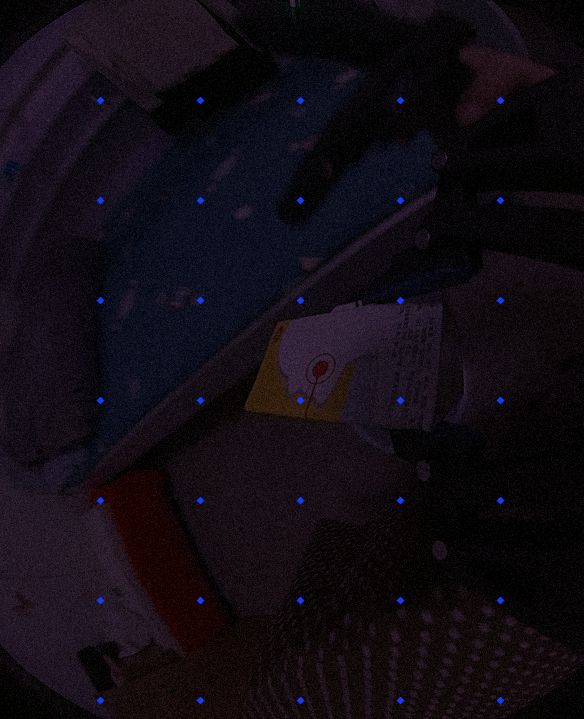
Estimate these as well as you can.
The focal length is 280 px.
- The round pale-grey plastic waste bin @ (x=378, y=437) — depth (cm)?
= 51.2
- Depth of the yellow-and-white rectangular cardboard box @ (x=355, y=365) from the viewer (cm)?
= 9.7
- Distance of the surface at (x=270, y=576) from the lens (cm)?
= 77.3
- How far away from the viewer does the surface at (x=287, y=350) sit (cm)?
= 12.7
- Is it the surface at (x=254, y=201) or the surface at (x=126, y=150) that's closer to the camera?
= surface at (x=254, y=201)
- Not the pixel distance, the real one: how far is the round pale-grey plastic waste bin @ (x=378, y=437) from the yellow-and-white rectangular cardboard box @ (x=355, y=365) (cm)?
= 46.3
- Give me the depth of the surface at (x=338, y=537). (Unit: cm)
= 31.0
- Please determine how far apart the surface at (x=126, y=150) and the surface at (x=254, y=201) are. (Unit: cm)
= 101.3
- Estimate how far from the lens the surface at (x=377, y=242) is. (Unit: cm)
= 43.3
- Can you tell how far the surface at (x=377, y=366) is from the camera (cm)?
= 9.0
